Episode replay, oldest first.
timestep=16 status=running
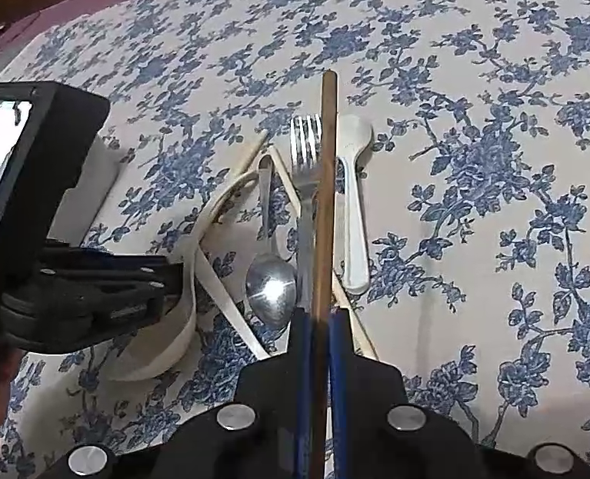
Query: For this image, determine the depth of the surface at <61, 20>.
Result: 125.8 cm.
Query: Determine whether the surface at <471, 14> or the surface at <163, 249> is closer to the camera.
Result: The surface at <163, 249>.
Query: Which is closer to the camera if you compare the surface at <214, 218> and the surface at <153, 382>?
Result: The surface at <153, 382>.
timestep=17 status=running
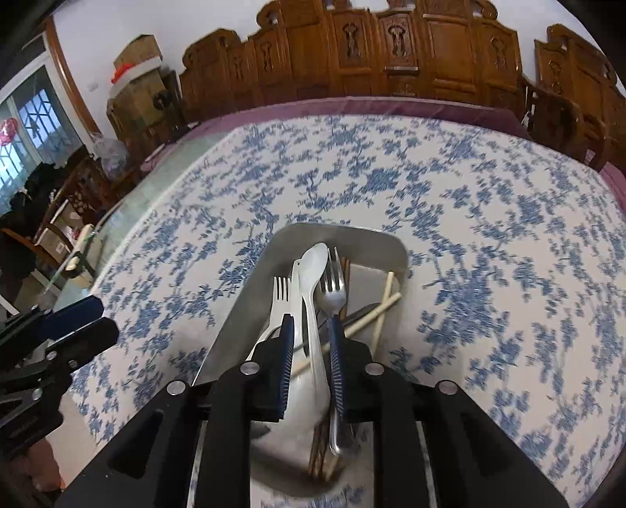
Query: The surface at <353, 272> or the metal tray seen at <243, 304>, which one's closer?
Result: The metal tray seen at <243, 304>.
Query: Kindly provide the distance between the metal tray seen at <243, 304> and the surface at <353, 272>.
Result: 11.1 cm.
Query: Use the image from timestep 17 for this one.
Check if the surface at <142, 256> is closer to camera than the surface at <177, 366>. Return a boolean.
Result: False
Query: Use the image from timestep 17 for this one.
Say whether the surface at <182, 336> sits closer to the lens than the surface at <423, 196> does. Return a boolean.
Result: True
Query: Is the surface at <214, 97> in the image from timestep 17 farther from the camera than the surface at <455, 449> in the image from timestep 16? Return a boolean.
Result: True
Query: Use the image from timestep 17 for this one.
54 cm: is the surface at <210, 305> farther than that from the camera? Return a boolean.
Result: False
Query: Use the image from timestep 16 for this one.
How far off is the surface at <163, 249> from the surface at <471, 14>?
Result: 35.0 cm.
